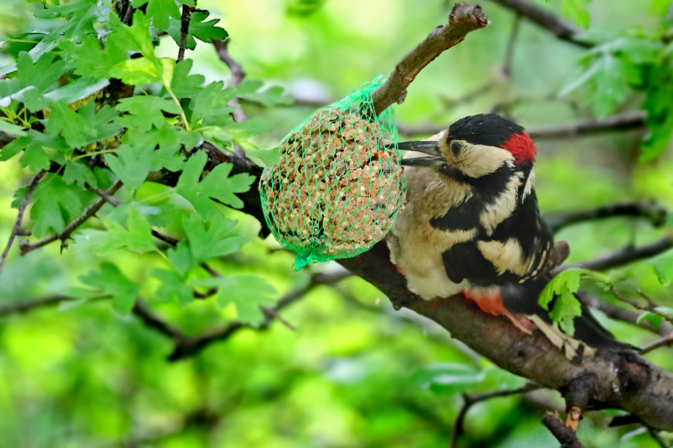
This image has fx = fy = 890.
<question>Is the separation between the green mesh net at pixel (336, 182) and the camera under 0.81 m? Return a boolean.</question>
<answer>true</answer>
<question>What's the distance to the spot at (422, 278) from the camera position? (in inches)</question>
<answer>17.3 in</answer>
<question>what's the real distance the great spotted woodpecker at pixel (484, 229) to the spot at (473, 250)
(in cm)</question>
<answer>1.3 cm</answer>
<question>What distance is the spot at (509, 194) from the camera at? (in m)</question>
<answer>0.407 m</answer>
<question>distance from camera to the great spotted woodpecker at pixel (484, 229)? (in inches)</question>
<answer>16.3 in</answer>
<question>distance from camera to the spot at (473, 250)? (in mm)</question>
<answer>421 mm</answer>
